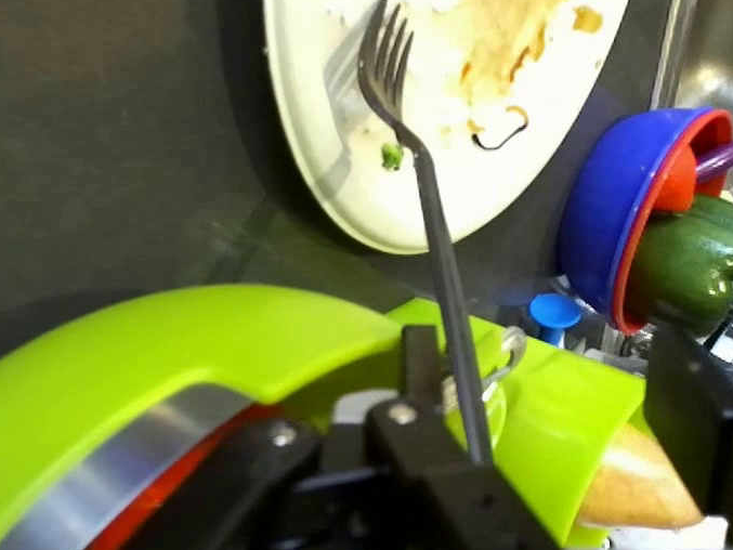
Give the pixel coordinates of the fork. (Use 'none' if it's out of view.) 442,233
